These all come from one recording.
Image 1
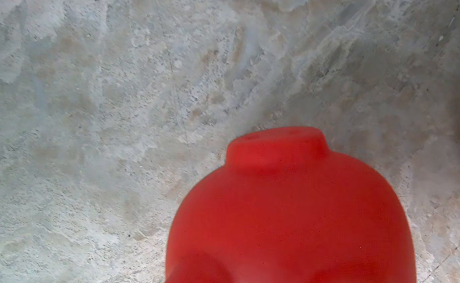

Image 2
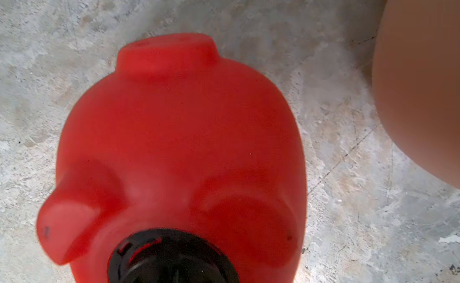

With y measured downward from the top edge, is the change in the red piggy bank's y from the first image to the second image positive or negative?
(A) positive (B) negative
(B)
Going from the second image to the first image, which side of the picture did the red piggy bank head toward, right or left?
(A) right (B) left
(A)
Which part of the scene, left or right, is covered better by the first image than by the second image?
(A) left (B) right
(A)
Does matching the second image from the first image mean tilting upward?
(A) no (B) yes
(A)
